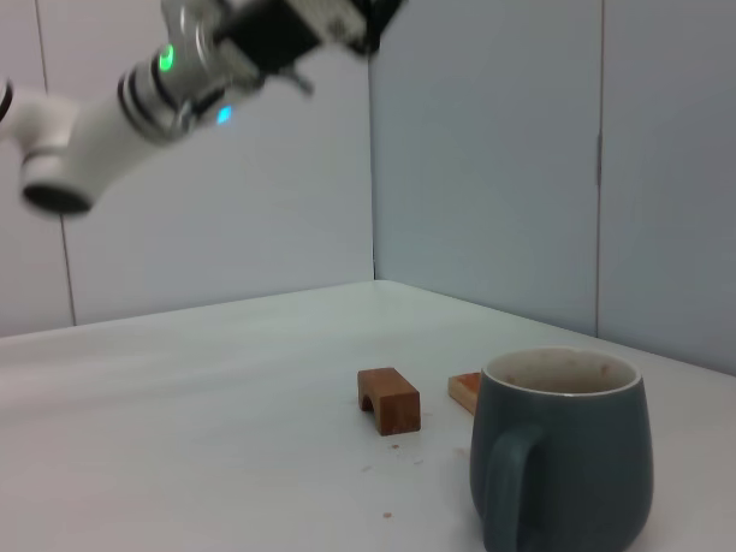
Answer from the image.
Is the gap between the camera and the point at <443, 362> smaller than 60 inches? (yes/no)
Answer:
yes
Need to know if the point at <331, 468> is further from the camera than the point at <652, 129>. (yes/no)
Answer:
no
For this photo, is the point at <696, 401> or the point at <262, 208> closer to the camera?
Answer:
the point at <696, 401>
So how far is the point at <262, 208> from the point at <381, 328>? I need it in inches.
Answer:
about 10.7 inches
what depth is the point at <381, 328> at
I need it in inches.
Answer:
about 31.3 inches
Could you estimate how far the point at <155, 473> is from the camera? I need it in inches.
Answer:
about 18.5 inches
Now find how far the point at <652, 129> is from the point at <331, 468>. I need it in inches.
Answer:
about 16.0 inches
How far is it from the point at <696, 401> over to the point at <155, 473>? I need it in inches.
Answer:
about 15.6 inches
